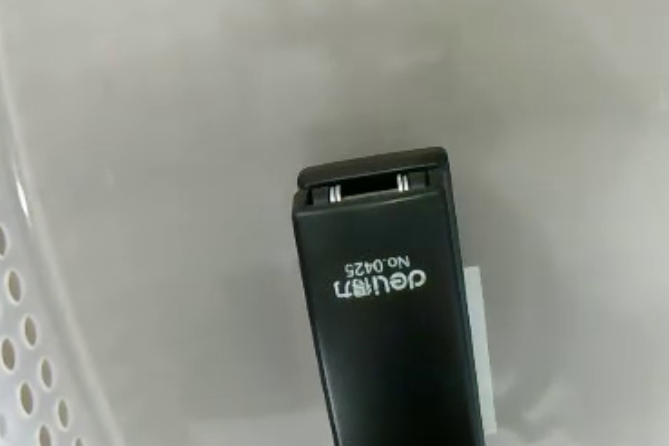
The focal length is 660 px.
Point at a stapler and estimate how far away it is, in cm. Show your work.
Position in the image: (387, 414)
Endpoints: (333, 432), (480, 411)
Apparent size = √((480 - 333)² + (432 - 411)²) = 148 px
Real size ≈ 2.9 cm
Distance = focal length × real size / apparent size = 660 × 2.9 / 148 = 12.9 cm
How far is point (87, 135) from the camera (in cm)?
14.2
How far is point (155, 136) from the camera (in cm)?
14.4
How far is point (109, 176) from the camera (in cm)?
14.7
